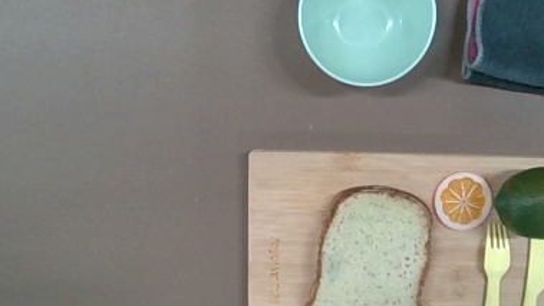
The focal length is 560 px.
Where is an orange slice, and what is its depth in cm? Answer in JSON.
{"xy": [464, 194], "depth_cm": 54.2}
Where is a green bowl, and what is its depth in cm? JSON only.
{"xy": [365, 9], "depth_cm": 51.6}
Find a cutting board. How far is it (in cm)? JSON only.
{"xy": [296, 187], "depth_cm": 54.4}
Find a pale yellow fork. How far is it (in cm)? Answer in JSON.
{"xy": [497, 260], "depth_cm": 54.9}
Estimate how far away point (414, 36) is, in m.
0.50
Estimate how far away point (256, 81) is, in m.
0.54
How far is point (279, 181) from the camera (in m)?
0.54
